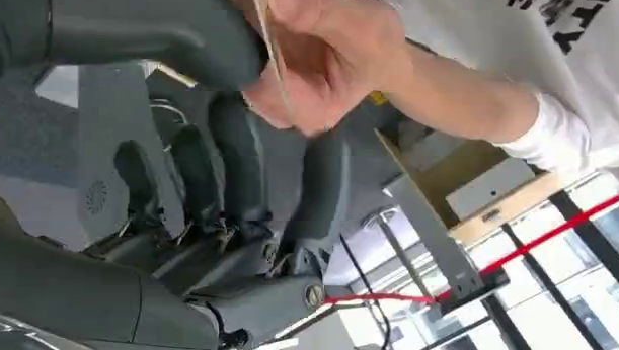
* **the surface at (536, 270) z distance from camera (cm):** 421
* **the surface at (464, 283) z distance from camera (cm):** 299
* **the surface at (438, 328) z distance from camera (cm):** 444
